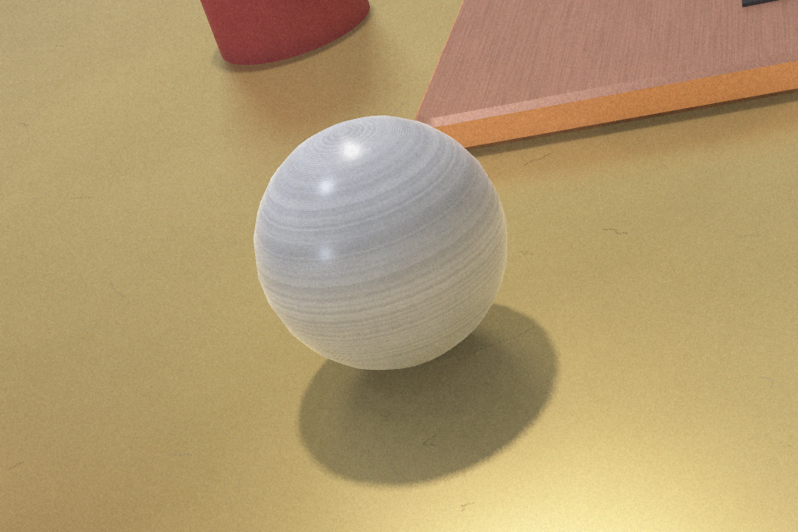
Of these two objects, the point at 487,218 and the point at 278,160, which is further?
the point at 278,160

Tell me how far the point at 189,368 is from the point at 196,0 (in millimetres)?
303

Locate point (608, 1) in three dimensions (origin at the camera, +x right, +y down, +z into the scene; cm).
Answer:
(6.5, -8.2, 46.2)

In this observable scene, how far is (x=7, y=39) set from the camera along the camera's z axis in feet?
2.195

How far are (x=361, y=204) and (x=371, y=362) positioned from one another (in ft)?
0.121

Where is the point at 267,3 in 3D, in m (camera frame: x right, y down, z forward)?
(-0.047, -0.094, 0.529)

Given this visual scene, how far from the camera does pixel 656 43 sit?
423 mm

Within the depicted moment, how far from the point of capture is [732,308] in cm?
32.1

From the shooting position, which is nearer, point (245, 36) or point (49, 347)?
point (49, 347)

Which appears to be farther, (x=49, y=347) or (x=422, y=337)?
(x=49, y=347)

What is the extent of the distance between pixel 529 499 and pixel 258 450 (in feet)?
0.231

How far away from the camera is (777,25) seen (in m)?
0.410

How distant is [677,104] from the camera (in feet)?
1.330

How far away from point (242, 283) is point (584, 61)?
4.67 inches

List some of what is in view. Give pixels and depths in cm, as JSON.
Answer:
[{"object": "ball", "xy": [381, 243], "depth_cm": 30.4}]

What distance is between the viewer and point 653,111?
16.06 inches

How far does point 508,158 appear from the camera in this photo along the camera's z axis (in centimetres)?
41.6

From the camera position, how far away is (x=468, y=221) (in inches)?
12.25
